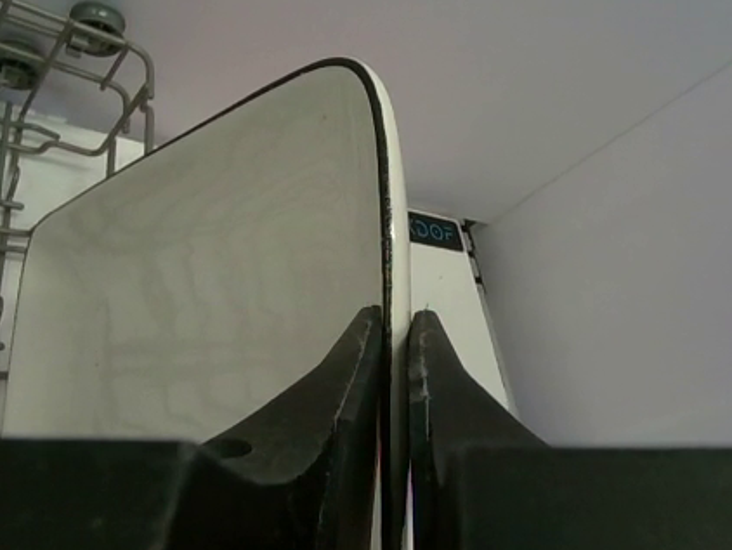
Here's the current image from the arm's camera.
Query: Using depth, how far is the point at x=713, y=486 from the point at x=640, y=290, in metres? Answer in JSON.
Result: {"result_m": 0.570}
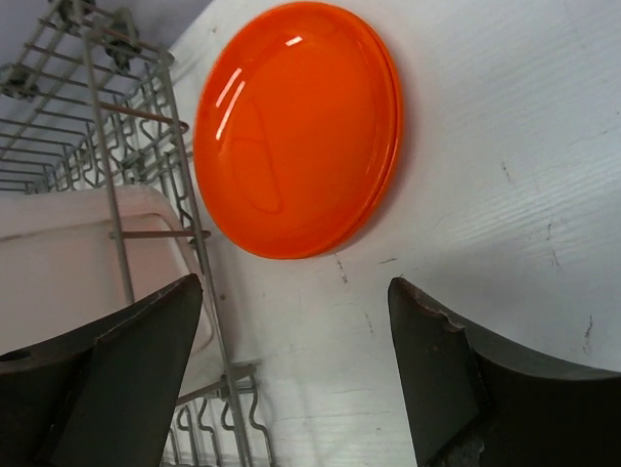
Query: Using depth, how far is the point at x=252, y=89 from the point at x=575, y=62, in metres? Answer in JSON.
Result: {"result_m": 0.179}
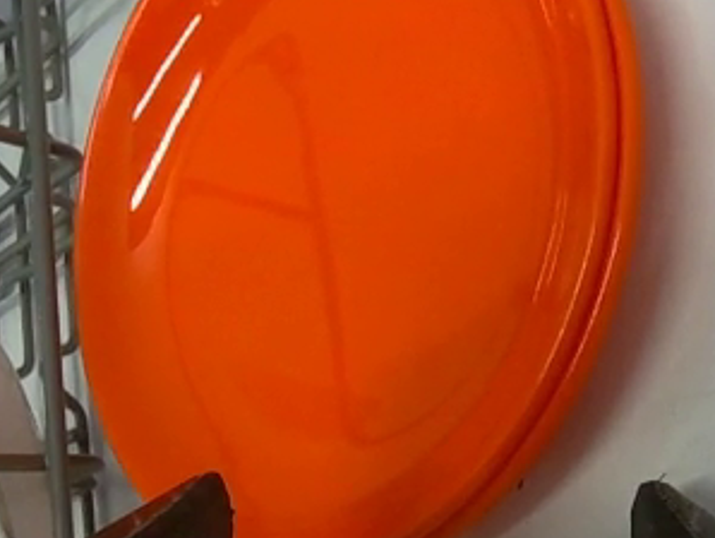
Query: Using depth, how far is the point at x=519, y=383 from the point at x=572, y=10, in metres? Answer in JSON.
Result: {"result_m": 0.061}
